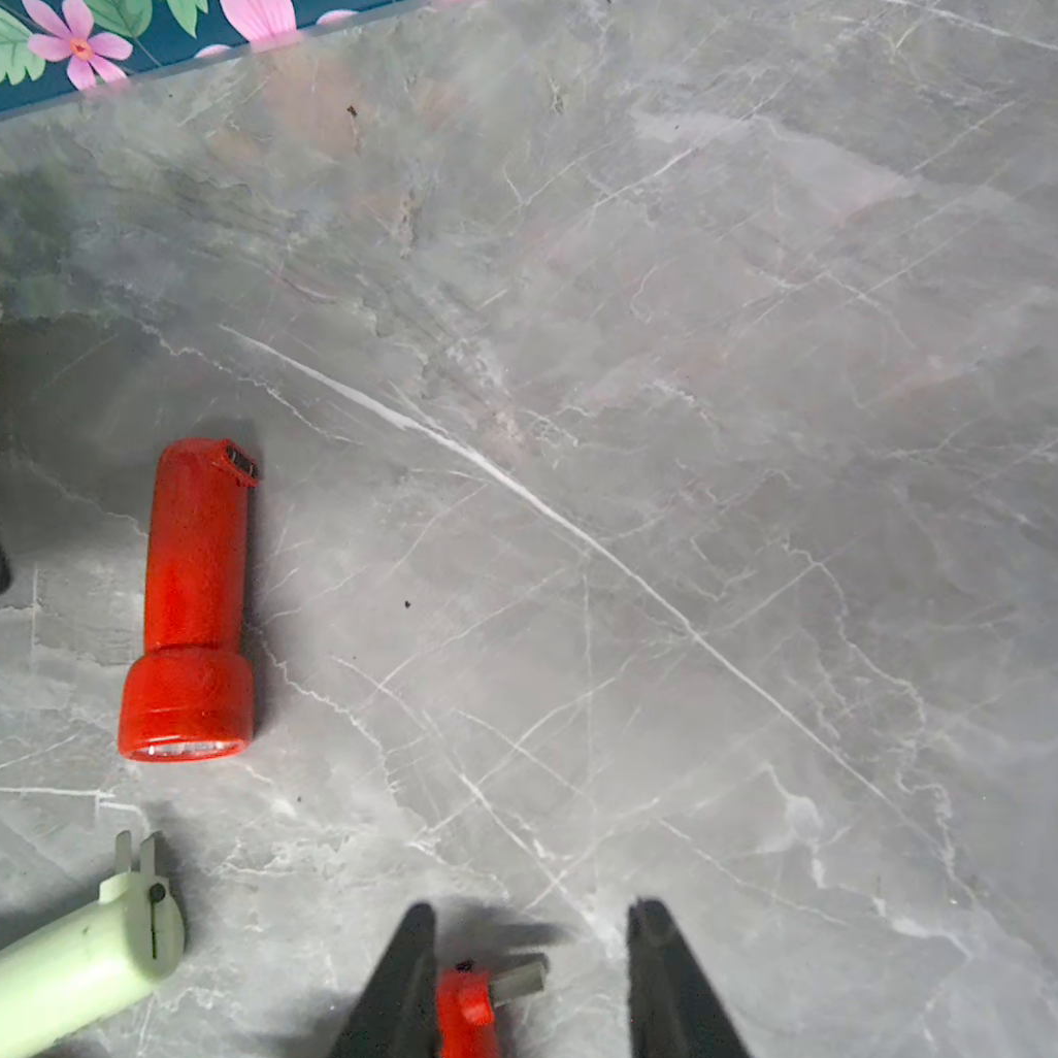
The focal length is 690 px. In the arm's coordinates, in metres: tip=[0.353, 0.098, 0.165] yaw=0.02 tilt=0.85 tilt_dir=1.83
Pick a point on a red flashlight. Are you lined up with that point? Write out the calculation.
Red flashlight: at (190, 683)
Going straight down, the gripper lands at: (637, 873)
Offset right in the picture: about -0.154 m
Offset up in the picture: about 0.058 m
Picture right, in the arm's axes = (cos(yaw), sin(yaw)) = (cos(0.02), sin(0.02)) = (1.000, 0.020)
Picture up, in the arm's axes = (-sin(yaw), cos(yaw)) = (-0.020, 1.000)
Move = offset right * picture right + offset up * picture up = -0.154 * (1.000, 0.020) + 0.058 * (-0.020, 1.000) = (-0.155, 0.055) m
Goal = tip + move = (0.353, 0.098) + (-0.155, 0.055) = (0.198, 0.153) m
Distance to move = sqrt((-0.155)^2 + 0.055^2) = 0.164 m
Lined up (within 0.02 m)? 0.164 >= 0.02, so no
